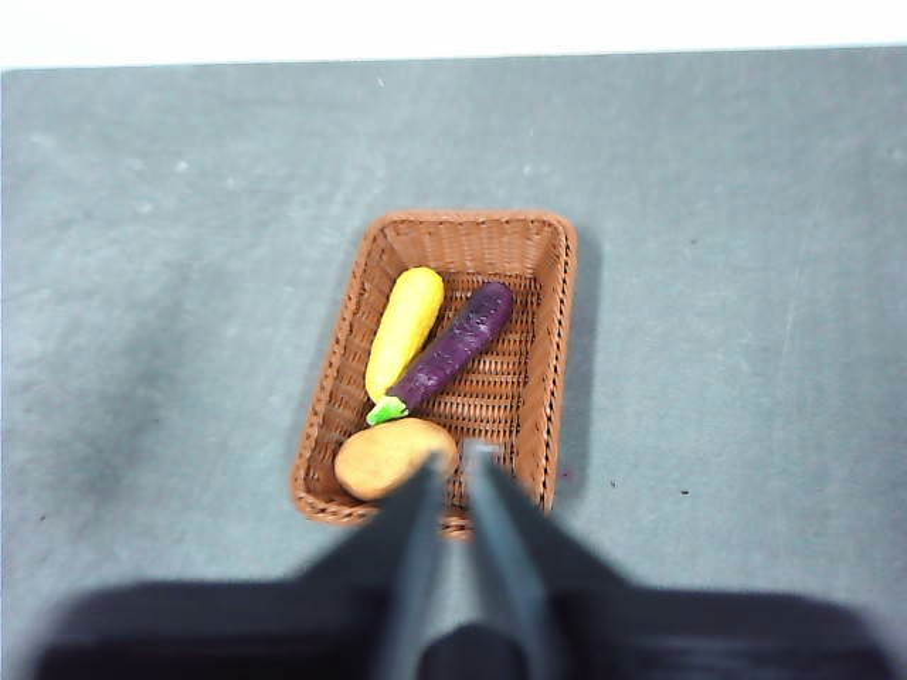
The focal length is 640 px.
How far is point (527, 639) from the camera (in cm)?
7.3
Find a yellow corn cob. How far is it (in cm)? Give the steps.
Location: (404, 330)
Opposite edges: (376, 402), (427, 267)
Span in pixels = sqrt((427 - 376)^2 + (402 - 267)^2) = 144 px
Actual span: about 12.9 cm
Depth = focal length * actual span / span in pixels = 640 * 12.9 / 144 = 57.3 cm
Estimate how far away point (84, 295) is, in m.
0.683
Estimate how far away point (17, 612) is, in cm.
51.5
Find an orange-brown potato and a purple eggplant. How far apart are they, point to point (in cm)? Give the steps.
Orange-brown potato: at (393, 456), depth: about 45.9 cm
Purple eggplant: at (461, 344), depth: about 52.1 cm
Difference in the image plane: about 9.4 cm
Depth difference = 52.1 - 45.9 = 6.2 cm
Distance = sqrt(difference in the image plane^2 + depth difference^2) = sqrt(9.4^2 + 6.2^2) = 11.3 cm
